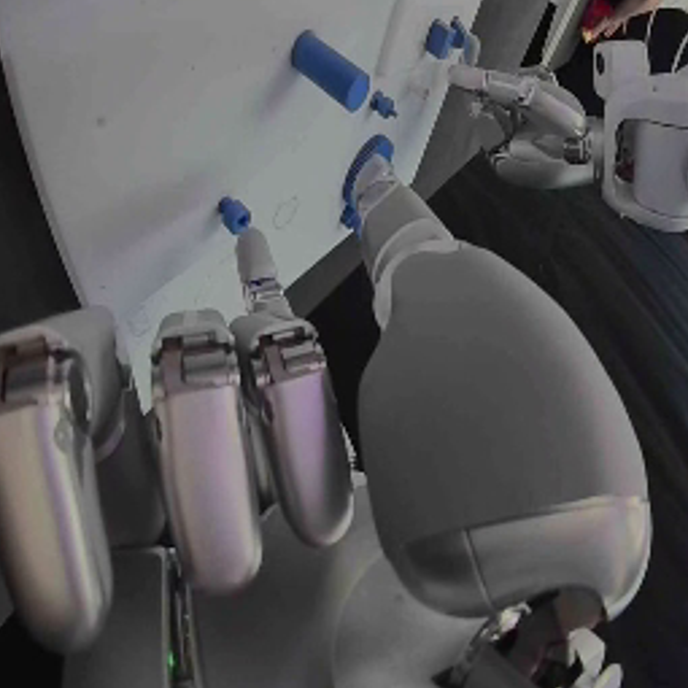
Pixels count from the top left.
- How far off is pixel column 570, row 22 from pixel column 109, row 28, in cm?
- About 177 cm.
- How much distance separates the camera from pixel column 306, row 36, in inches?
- About 5 in.
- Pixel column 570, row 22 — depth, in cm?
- About 110 cm.
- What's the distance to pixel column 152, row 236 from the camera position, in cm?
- About 15 cm.
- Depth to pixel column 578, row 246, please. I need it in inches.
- About 54 in.
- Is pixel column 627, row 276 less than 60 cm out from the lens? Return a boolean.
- False
